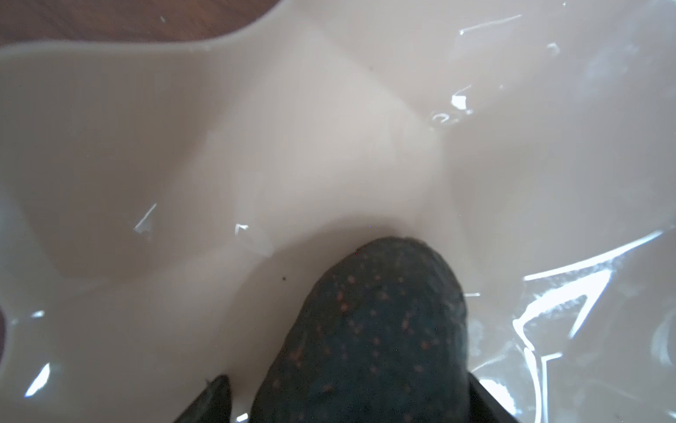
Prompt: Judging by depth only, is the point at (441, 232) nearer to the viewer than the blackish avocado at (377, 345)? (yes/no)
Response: no

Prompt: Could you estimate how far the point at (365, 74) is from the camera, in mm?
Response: around 82 millimeters

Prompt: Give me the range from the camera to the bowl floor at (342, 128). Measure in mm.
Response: around 84 millimeters

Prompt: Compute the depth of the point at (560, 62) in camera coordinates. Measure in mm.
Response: around 82 millimeters

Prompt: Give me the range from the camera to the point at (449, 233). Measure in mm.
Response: around 96 millimeters

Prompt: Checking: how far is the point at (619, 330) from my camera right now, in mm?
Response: around 98 millimeters

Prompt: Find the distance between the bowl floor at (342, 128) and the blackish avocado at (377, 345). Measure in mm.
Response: around 54 millimeters

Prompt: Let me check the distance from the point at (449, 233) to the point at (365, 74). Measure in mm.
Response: around 54 millimeters

